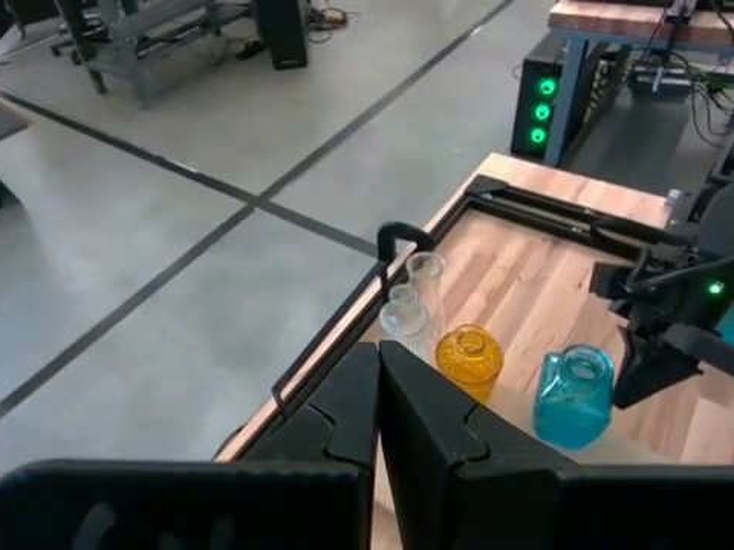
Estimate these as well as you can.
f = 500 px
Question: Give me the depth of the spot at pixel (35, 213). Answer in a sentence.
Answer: The distance between the camera and the spot at pixel (35, 213) comes out to 2.49 m.

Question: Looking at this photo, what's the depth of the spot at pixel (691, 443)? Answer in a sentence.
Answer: In camera coordinates, the spot at pixel (691, 443) has a depth of 0.59 m.

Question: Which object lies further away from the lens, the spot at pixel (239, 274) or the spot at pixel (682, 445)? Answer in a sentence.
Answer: Between the spot at pixel (682, 445) and the spot at pixel (239, 274), the one that lies farther from the camera is the spot at pixel (239, 274).

